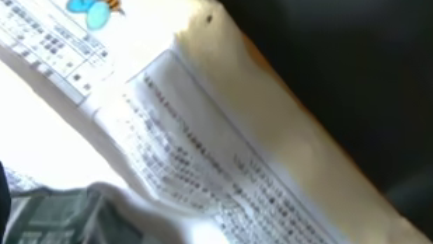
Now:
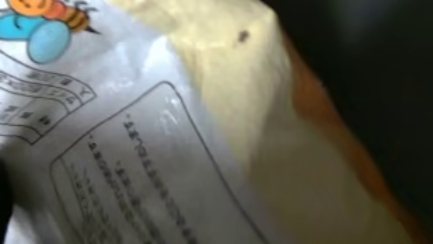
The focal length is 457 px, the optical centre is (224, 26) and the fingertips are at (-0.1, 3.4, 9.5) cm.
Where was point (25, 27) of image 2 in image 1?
[86, 4]
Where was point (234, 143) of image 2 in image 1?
[217, 86]
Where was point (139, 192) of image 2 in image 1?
[159, 117]
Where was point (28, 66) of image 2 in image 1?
[85, 30]
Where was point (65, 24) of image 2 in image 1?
[107, 3]
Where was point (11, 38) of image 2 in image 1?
[78, 11]
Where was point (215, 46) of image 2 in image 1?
[195, 23]
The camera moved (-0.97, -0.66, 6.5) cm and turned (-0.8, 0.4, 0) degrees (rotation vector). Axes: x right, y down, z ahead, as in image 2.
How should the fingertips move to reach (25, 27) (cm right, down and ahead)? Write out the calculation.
In image 1: (86, 4)
Lens distortion: small
With the camera's turn undone = (86, 4) rotated by (0.8, -0.4, 0) degrees = (82, -2)
Disparity in x = 82 - 25 = 57 px
Pixels from centre = 82 - 224 = -142 px
Depth = (focal length * move right - pixels from centre * move ahead) / disparity = (457 * (-0.97) - (-142) * 6.5) / 57 = (-443.29 - (-923)) / 57 = 479.71 / 57 = 8.4 cm
Right of the camera = (x - centre x) * depth / focal length = (25 - 224) * 8.4 / 457 = -3.7 cm
Down from the camera = (y - centre y) * depth / focal length = (27 - 26) * 8.4 / 457 = 0.0 cm
From the fingertips = (right, down, depth) - fingertips = (-3.7, 0.0, 8.4) - (-0.1, 3.4, 9.5) = (-3.6, -3.4, -1.1) cm
Between the fingers? no
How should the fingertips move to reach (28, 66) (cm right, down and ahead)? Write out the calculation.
In image 1: (85, 30)
Lens distortion: small
With the camera's turn undone = (85, 30) rotated by (0.8, -0.4, 0) degrees = (82, 24)
Disparity in x = 82 - 28 = 54 px
Pixels from centre = 82 - 224 = -142 px
Depth = (focal length * move right - pixels from centre * move ahead) / disparity = (457 * (-0.97) - (-142) * 6.5) / 54 = (-443.29 - (-923)) / 54 = 479.71 / 54 = 8.9 cm
Right of the camera = (x - centre x) * depth / focal length = (28 - 224) * 8.9 / 457 = -3.8 cm
Down from the camera = (y - centre y) * depth / focal length = (66 - 26) * 8.9 / 457 = 0.8 cm
From the fingertips = (right, down, depth) - fingertips = (-3.8, 0.8, 8.9) - (-0.1, 3.4, 9.5) = (-3.7, -2.6, -0.6) cm
Between the fingers? no
